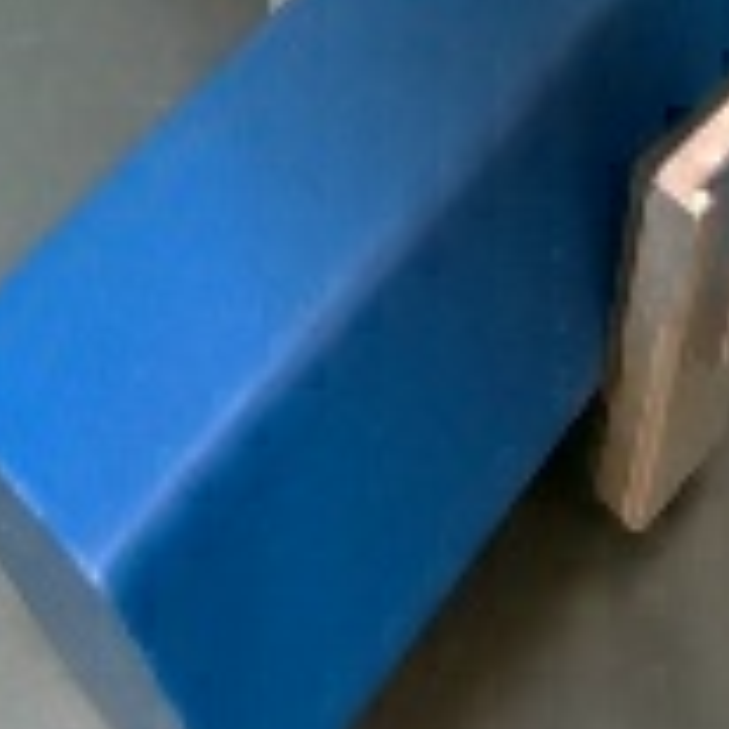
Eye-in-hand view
Prompt: What's the camera's distance to the spot at x=123, y=230?
(A) 2.2 inches
(B) 4.6 inches
Response: B

Prompt: Let me check the distance from the spot at x=435, y=576 to the spot at x=690, y=583.
(A) 2.3 inches
(B) 1.4 inches
Response: B

Prompt: From this vantage point, how far off is the spot at x=470, y=668?
(A) 5.3 inches
(B) 42.8 inches
(C) 10.6 inches
(D) 21.3 inches
Response: A

Prompt: If I'm looking through this camera, how far away is the spot at x=435, y=576?
(A) 5.0 inches
(B) 3.3 inches
Response: A

Prompt: What's the range from the camera to the spot at x=690, y=583?
(A) 5.4 inches
(B) 2.9 inches
Response: A

